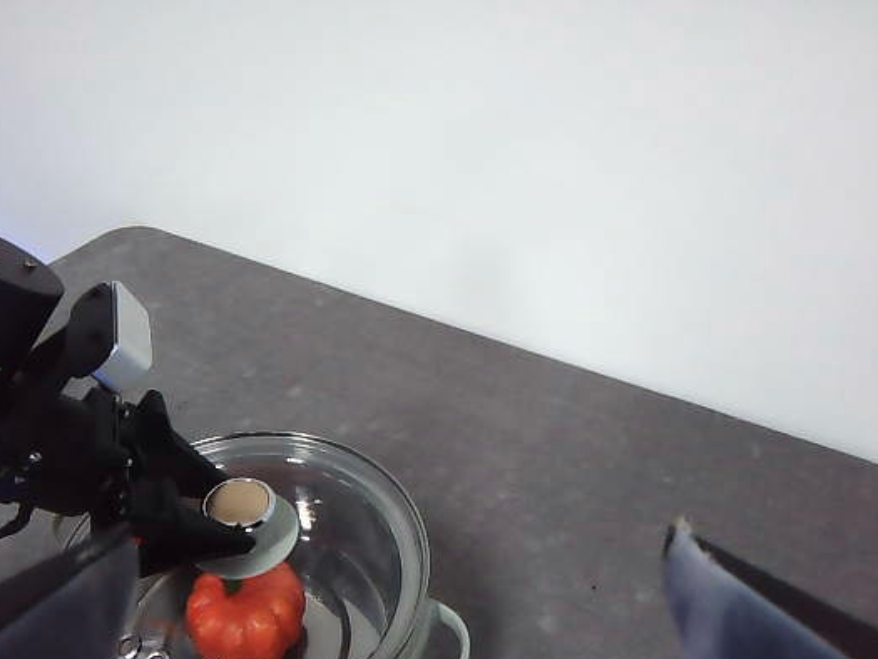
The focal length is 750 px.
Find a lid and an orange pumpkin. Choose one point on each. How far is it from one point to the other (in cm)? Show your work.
Lid: pixel (358, 556), depth: about 57.4 cm
Orange pumpkin: pixel (243, 623), depth: about 49.4 cm
Offset in the image plane: about 7.5 cm
Depth offset = 57.4 - 49.4 = 8.0 cm
Distance = sqrt(offset in the image plane^2 + depth offset^2) = sqrt(7.5^2 + 8.0^2) = 11.0 cm
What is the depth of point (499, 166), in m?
0.788
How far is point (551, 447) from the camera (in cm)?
78.0
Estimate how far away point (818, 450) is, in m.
0.784
